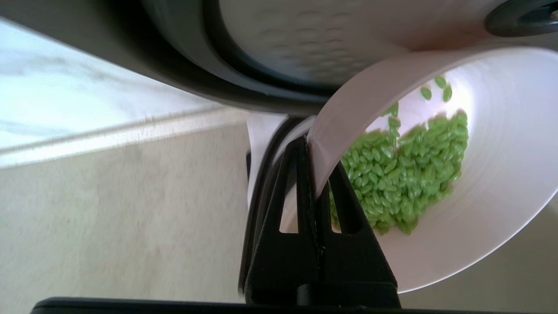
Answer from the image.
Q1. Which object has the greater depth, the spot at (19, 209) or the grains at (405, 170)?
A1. spot at (19, 209)

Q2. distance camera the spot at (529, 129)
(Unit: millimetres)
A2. 143

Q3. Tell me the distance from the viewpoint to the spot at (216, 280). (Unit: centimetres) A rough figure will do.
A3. 40

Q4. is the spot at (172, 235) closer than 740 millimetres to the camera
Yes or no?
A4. yes

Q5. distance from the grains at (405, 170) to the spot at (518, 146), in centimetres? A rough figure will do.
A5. 6

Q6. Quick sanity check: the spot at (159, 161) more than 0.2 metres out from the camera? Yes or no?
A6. yes

